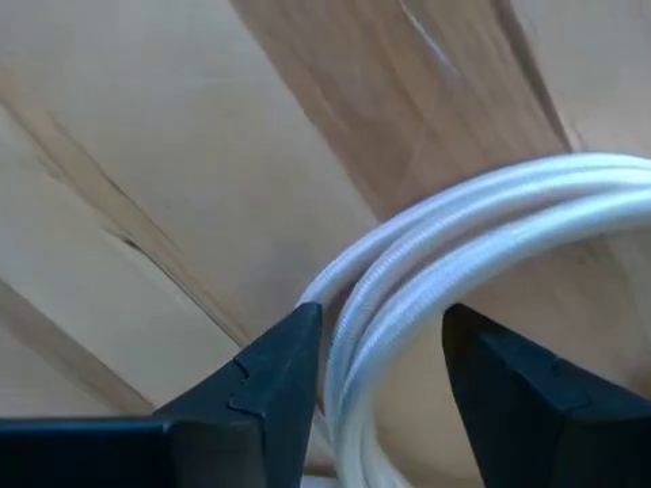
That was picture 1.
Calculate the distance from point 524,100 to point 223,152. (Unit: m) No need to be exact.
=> 0.05
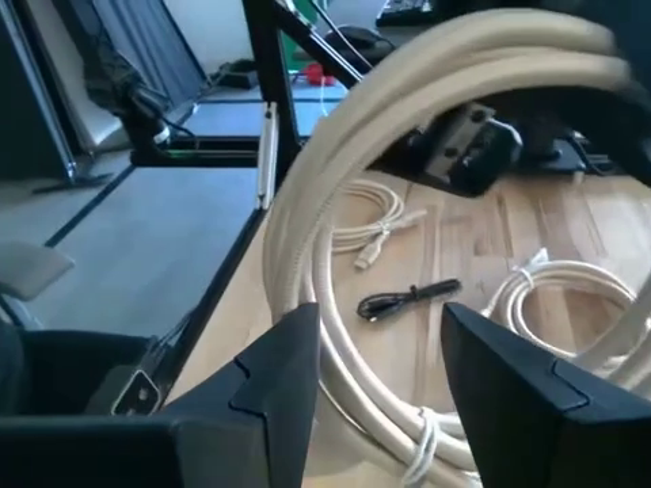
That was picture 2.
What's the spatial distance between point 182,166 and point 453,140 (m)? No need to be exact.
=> 0.65
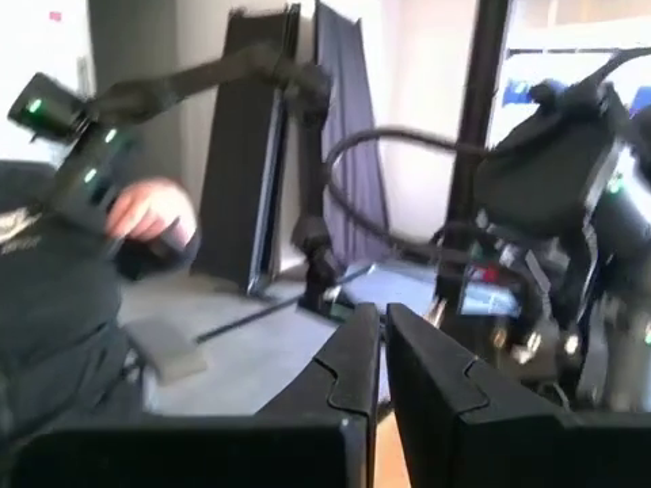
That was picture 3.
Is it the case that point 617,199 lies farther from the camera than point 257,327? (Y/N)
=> N
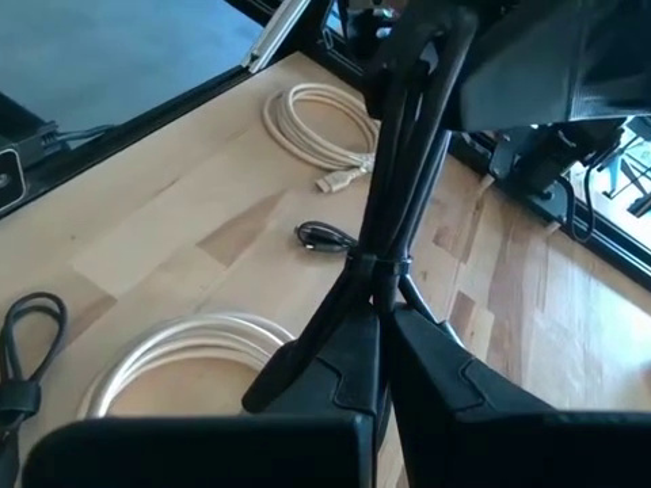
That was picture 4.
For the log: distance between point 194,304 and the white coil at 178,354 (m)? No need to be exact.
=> 0.04
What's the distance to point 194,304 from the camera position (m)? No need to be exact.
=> 0.31
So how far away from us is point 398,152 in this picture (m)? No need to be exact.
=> 0.10
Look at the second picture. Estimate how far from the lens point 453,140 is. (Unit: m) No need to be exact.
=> 0.17
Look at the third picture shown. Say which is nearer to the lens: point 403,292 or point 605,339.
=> point 605,339
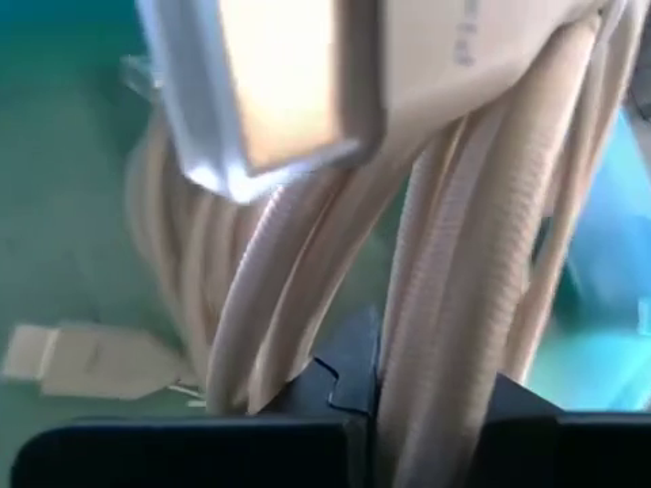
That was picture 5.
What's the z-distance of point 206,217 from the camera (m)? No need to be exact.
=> 0.14
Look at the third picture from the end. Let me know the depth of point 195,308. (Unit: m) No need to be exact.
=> 2.65
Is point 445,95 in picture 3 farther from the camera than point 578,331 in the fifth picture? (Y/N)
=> Y
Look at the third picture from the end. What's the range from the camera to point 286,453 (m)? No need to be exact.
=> 0.03
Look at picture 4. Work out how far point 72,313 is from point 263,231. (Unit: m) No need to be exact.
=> 0.15
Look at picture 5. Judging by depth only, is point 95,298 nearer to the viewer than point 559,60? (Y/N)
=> N
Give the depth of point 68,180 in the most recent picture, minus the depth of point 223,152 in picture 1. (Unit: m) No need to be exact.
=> 0.05
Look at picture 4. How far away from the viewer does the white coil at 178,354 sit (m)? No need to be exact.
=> 0.28
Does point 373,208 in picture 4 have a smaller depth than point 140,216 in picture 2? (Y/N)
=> Y
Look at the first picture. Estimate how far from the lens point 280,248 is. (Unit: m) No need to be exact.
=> 0.09
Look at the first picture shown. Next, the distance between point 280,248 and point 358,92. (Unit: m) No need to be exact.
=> 0.03
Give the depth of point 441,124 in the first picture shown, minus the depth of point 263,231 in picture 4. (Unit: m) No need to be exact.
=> -0.30
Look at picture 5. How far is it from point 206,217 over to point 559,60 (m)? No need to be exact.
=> 0.11
